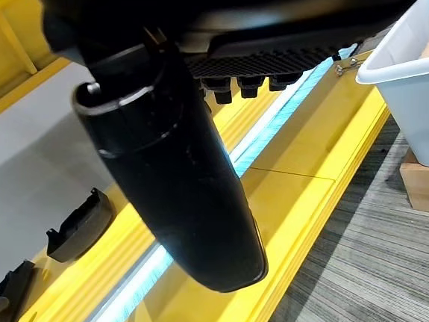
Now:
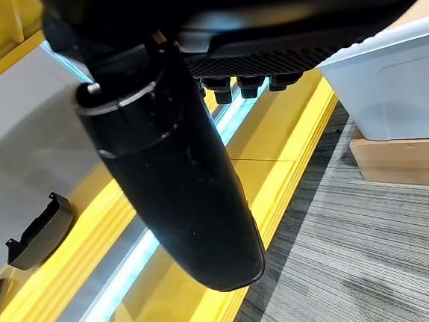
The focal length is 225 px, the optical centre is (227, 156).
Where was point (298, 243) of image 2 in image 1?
[330, 269]
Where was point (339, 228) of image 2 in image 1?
[379, 259]
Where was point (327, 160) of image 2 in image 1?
[369, 181]
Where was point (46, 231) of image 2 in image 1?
[84, 226]
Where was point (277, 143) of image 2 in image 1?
[315, 158]
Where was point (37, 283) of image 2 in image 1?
[72, 279]
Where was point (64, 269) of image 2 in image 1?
[99, 269]
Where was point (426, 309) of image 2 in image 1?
out of view
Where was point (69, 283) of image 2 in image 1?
[102, 283]
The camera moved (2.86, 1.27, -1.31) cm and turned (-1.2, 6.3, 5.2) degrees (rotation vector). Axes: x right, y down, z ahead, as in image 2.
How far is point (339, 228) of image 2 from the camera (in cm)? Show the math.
Match in image 1: (379, 259)
Lens distortion: small
With the camera's turn undone = (379, 259) rotated by (1.2, -6.3, -5.2) degrees = (352, 235)
Disparity in x = 352 - 339 = 13 px
Pixels from centre = 352 - 227 = 125 px
Depth = (focal length * move right - pixels from centre * move ahead) / disparity = (225 * 2.86 - 125 * (-1.31)) / 13 = (643.5 - (-163.75)) / 13 = 807.25 / 13 = 62.1 cm
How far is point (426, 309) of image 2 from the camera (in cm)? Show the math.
Match in image 1: out of view, so can't triangulate
Depth by eye ~ 42.2 cm
